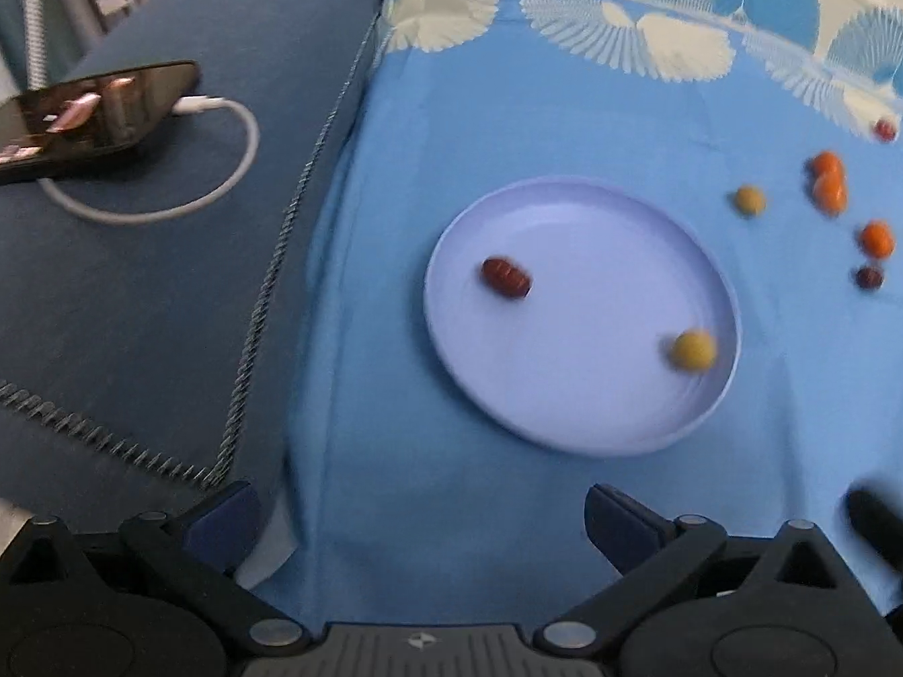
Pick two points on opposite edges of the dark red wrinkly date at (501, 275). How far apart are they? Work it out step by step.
Real span ≈ 3.3 cm
Opposite edges: (483, 263), (528, 292)
Span in the image = √((528 - 483)² + (292 - 263)²) = 54 px
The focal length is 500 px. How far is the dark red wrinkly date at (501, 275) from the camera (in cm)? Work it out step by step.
Distance = focal length · real span / span in the image = 500 · 3.3 / 54 = 30.6 cm
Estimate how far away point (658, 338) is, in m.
0.29
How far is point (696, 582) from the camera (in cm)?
7.5
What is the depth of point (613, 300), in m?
0.31
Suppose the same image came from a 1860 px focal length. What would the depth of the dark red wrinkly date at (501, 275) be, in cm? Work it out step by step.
Distance = focal length · real span / span in the image = 1860 · 3.3 / 54 = 113.7 cm
